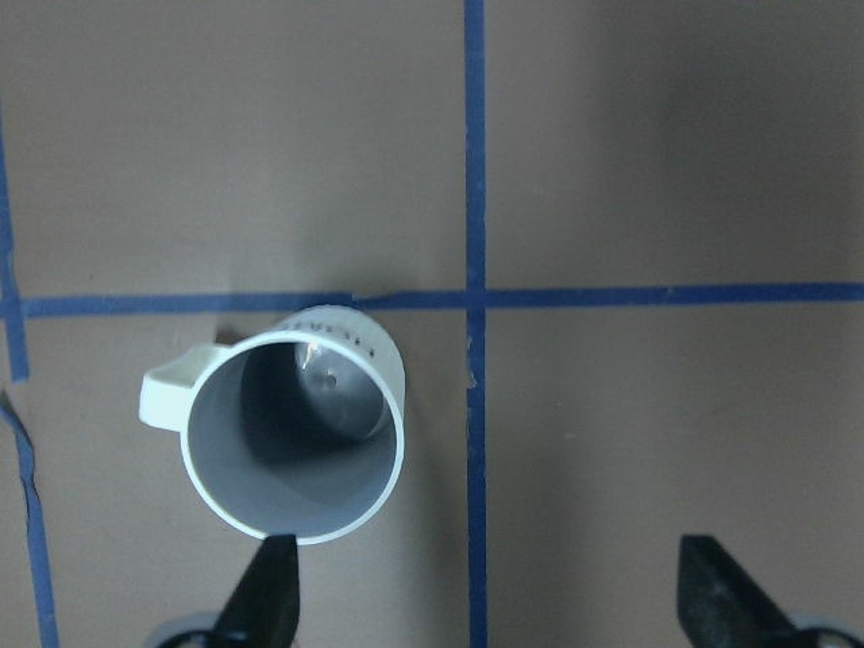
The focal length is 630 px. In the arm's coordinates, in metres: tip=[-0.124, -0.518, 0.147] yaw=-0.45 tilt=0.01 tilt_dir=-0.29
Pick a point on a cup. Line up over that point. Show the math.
Cup: pixel (286, 417)
Spot straight below the gripper: (458, 399)
Offset right in the picture ≈ -0.090 m
Offset up in the picture ≈ -0.007 m
Picture right, in the arm's axes = (cos(yaw), sin(yaw)) = (cos(-0.45), sin(-0.45)) = (0.900, -0.435)
Picture up, in the arm's axes = (-sin(yaw), cos(yaw)) = (0.435, 0.900)
Move = offset right × picture right + offset up × picture up = -0.090 × (0.900, -0.435) + (-0.007) × (0.435, 0.900) = (-0.084, 0.033) m
New position = tip + move = (-0.124, -0.518) + (-0.084, 0.033) = (-0.208, -0.485) m
Distance to move = √((-0.084)² + 0.033²) = 0.090 m
Lined up to begin with (within 0.02 m)? 0.090 ≥ 0.02, so no
